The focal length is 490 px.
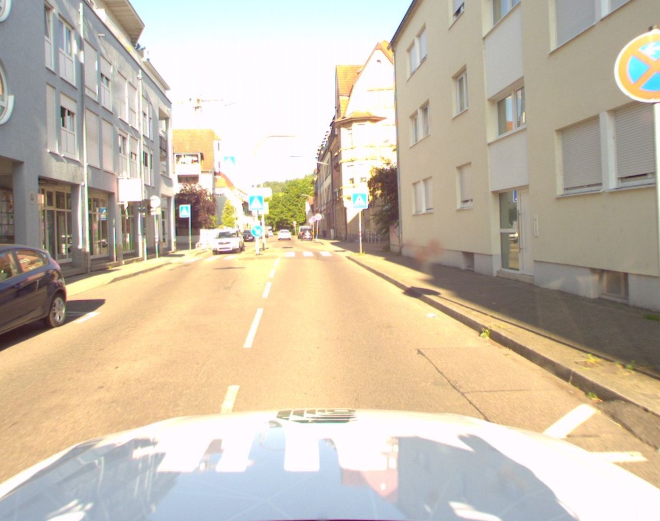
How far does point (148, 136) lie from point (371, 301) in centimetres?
2273

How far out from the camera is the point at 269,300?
1025 cm

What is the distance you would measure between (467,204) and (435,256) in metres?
3.33

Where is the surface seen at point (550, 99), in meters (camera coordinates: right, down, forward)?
(4.29, -3.11, 9.49)

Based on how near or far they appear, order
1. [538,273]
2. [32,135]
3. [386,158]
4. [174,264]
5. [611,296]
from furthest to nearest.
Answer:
[386,158] → [174,264] → [32,135] → [538,273] → [611,296]

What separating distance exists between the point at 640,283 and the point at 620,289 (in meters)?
0.82

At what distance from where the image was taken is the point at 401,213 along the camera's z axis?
22141mm

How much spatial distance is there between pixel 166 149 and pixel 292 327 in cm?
2959

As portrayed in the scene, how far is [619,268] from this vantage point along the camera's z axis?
7967 millimetres

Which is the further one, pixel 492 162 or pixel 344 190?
pixel 344 190

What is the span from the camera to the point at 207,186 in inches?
2508

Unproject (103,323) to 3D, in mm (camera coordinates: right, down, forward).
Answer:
(-3831, 1043, 8131)

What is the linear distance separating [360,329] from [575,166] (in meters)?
5.23

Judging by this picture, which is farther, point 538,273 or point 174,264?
point 174,264

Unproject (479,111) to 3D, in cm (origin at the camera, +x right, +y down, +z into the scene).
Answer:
(395, -394, 1288)

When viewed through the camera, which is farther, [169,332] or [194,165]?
[194,165]

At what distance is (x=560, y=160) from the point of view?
953 centimetres

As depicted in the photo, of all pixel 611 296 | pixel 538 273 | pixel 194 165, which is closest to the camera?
pixel 611 296

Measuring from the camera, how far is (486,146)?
41.3 feet

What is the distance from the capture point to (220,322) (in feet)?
25.6

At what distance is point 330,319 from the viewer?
7.99 metres

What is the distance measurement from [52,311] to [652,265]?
941 centimetres

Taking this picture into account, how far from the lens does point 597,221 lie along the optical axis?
8.39 meters
